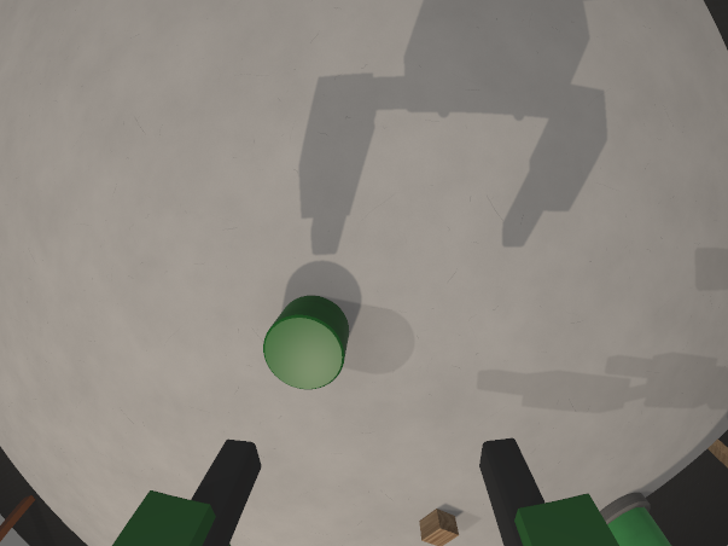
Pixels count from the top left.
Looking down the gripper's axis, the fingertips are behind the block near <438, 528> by nine centimetres.
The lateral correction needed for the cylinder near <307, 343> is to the left.
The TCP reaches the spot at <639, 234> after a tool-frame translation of twenty centimetres right, eight centimetres up and twelve centimetres forward.
